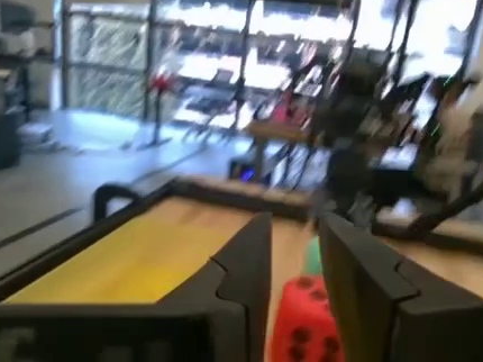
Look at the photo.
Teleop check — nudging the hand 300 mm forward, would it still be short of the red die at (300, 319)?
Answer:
no
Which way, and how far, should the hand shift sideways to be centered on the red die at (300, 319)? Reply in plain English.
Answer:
Roughly 20 mm right for the red die at (300, 319).
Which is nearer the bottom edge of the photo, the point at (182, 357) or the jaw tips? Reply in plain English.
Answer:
The point at (182, 357) is nearer the bottom of the photo than the jaw tips.
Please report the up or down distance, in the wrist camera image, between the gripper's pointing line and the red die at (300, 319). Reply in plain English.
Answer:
Shift 187 mm down to line up.
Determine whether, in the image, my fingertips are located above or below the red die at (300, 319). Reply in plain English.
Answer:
The fingertips appear above the red die at (300, 319) in the image.
